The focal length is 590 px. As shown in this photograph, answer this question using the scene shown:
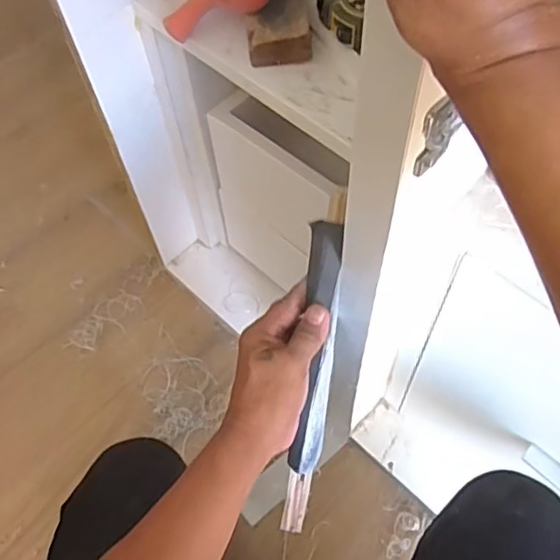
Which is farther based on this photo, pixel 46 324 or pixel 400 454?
pixel 46 324

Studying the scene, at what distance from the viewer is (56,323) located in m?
0.963

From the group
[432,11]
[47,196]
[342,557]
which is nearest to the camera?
[432,11]

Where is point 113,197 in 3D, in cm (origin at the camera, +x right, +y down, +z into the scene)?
(-30.6, -15.2, 107.7)

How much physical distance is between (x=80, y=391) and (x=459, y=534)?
594 mm

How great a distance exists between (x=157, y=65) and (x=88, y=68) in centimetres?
8.5

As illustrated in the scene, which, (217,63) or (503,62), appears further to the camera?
(217,63)

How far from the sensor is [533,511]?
1.695 ft

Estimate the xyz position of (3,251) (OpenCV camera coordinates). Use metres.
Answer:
(-0.484, -0.050, 1.023)

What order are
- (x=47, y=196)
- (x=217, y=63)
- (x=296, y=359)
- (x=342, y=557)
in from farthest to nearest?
(x=47, y=196) > (x=342, y=557) > (x=217, y=63) > (x=296, y=359)

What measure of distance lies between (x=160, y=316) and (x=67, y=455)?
0.250 meters

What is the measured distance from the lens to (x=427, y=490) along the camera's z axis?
81.1 cm

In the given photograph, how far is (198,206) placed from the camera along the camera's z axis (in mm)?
907

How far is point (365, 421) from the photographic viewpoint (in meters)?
0.846

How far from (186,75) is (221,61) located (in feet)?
0.421

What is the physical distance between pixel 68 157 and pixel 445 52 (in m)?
0.995

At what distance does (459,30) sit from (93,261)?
88.6 cm

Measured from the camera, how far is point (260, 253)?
3.101 feet

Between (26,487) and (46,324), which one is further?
(46,324)

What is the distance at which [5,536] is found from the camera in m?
0.801

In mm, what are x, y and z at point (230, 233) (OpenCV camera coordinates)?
(-80, -75, 948)

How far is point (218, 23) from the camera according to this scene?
57.8 centimetres

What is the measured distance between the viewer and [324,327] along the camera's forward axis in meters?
0.493
